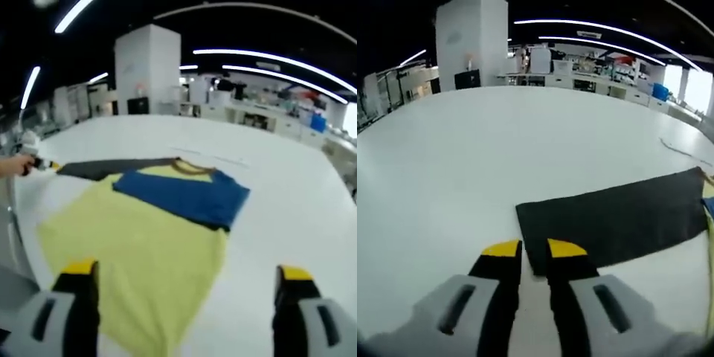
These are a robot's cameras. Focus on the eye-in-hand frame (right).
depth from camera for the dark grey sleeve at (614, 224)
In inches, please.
6 in
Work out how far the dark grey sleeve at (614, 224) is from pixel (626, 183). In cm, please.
9 cm
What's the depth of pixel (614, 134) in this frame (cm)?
35 cm
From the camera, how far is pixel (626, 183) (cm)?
21 cm
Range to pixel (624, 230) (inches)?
6 in
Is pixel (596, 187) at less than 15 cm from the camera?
No
